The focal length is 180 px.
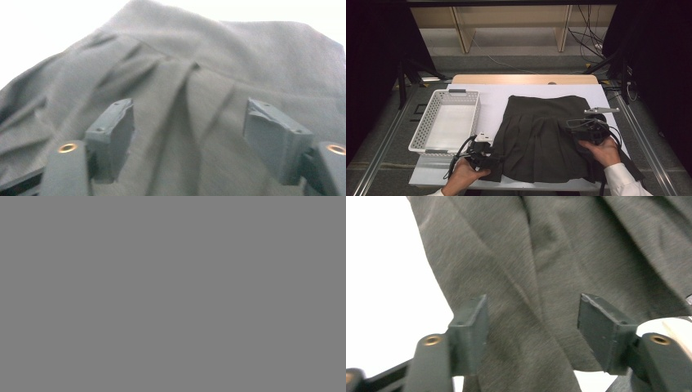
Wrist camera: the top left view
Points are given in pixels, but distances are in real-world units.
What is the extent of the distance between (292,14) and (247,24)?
0.262 feet

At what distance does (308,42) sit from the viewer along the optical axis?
27.5 centimetres

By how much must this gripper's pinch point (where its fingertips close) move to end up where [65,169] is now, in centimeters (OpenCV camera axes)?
(-4.3, 1.6, -5.6)

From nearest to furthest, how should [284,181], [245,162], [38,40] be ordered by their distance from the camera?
[284,181] → [245,162] → [38,40]

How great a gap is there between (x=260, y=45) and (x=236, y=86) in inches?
3.75

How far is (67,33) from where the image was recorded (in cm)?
36.0

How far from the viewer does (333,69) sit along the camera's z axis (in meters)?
0.248

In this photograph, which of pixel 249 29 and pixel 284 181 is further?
pixel 249 29

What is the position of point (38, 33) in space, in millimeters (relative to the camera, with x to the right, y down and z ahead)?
(-272, -130, 358)

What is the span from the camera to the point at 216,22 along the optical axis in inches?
12.65

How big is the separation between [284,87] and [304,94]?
25 mm

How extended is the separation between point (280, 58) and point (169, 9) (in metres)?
0.224

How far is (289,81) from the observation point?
0.248 m

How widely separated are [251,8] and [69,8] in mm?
385

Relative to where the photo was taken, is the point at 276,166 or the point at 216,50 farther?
the point at 216,50

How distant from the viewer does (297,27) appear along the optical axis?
11.51 inches

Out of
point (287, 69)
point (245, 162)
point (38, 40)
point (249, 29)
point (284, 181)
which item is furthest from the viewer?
point (38, 40)

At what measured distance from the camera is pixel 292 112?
225 millimetres

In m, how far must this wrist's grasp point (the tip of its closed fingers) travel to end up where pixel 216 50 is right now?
0.205

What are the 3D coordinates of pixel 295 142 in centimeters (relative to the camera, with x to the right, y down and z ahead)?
(4.7, 1.7, 6.7)

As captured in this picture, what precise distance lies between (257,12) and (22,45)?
1.470 feet

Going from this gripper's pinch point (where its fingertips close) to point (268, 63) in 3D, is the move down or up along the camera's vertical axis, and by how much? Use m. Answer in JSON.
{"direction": "up", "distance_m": 0.059}

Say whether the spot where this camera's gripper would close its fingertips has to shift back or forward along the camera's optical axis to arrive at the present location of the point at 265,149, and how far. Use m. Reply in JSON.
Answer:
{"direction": "back", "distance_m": 0.031}

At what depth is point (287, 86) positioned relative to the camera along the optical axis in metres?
0.244

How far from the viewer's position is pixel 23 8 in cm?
32.5

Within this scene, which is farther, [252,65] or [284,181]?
[252,65]

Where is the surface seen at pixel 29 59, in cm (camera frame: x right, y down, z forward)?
(-27.5, -7.4, 33.7)
